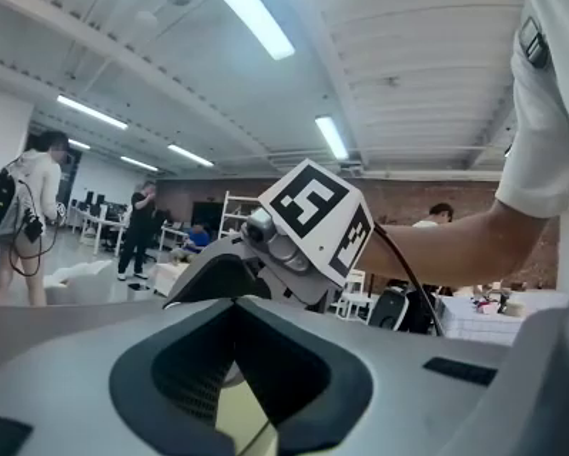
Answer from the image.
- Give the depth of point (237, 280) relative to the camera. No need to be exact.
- 0.2 m
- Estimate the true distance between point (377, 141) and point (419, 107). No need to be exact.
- 1.1 m
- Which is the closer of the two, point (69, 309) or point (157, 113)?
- point (69, 309)
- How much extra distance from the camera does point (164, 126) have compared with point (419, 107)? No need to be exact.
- 1.1 m
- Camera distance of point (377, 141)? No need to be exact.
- 3.6 m
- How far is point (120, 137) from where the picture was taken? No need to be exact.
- 3.9 m
